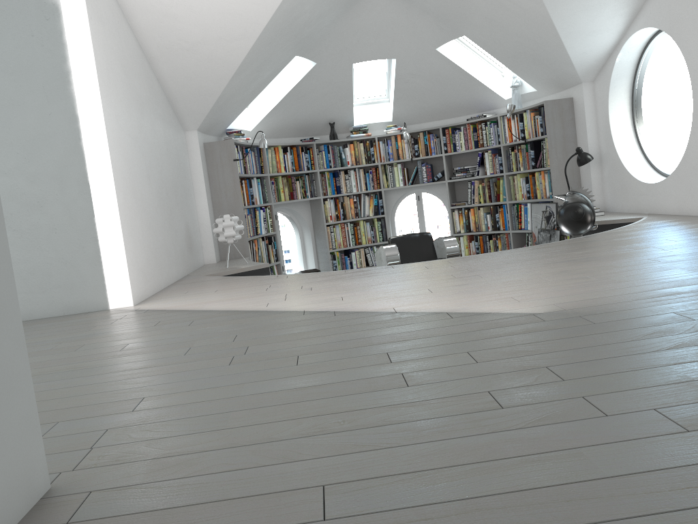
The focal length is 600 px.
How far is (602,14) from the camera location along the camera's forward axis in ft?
18.7

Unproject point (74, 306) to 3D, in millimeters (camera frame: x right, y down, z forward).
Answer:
(-1867, 422, 4111)

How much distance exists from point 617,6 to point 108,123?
4.60 meters

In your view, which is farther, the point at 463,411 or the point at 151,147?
the point at 151,147

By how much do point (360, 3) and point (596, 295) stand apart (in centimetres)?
534

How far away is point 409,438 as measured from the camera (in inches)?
54.4

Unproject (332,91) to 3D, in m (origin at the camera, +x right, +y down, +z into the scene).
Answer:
(-0.22, -2.05, 8.14)

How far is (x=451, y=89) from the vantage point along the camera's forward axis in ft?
26.9

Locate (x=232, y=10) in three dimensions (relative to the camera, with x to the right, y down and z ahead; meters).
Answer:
(-0.96, -1.92, 4.97)

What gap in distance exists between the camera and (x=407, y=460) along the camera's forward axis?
4.16 ft

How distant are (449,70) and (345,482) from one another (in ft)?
24.0

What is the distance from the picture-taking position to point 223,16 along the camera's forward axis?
198 inches

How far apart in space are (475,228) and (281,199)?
8.97ft

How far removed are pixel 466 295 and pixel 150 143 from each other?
10.8 feet

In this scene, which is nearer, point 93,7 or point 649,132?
point 93,7

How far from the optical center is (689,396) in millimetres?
1413

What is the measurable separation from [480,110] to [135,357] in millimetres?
6947

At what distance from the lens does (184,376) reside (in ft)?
7.10

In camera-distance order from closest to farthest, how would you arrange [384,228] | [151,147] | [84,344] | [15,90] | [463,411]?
[463,411] → [84,344] → [15,90] → [151,147] → [384,228]

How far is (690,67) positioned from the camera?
16.7 feet

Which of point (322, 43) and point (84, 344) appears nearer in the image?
point (84, 344)

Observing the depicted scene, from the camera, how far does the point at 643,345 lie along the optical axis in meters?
1.84

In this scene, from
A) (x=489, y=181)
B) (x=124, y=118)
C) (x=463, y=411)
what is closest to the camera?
(x=463, y=411)
